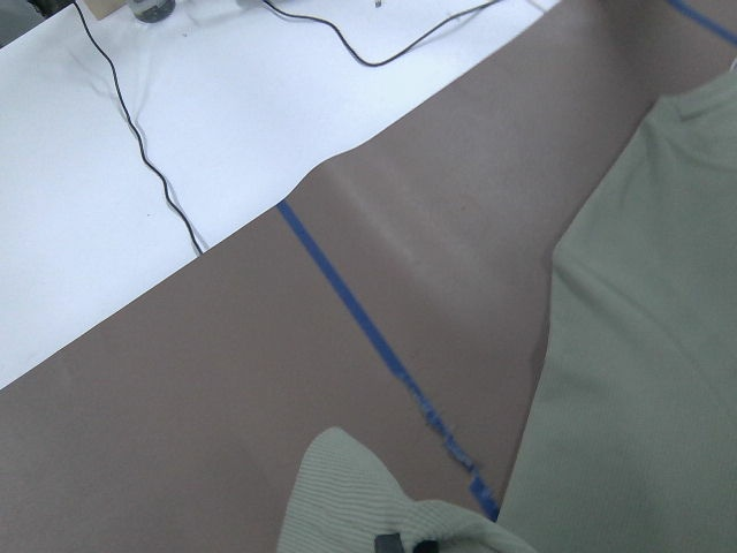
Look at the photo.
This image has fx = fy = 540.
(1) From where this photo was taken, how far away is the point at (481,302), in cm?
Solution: ~41.5 cm.
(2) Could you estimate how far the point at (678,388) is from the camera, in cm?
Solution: ~35.9 cm.
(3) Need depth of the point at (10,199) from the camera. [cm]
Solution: ~71.5 cm.
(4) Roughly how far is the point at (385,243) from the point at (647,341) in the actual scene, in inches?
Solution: ~8.3 in.
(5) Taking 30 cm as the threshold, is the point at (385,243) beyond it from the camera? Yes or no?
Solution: Yes.
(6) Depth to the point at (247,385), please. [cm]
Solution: ~42.4 cm.
